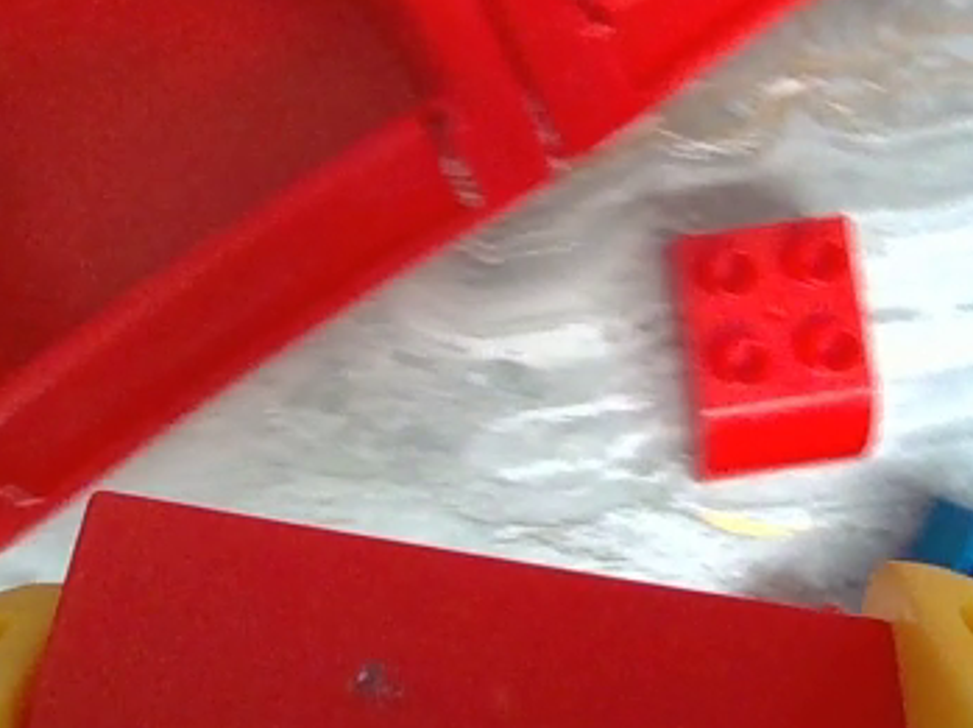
Suppose the blue lego at <960, 539> and the red lego at <768, 297> trade spots. Would the blue lego at <960, 539> then be the one farther right in the image? Format: JSON
Answer:
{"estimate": "no"}
Measuring horizontal pixel position from the image's left edge, is the blue lego at <960, 539> farther from that edge than the red lego at <768, 297>? Format: JSON
Answer:
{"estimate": "yes"}
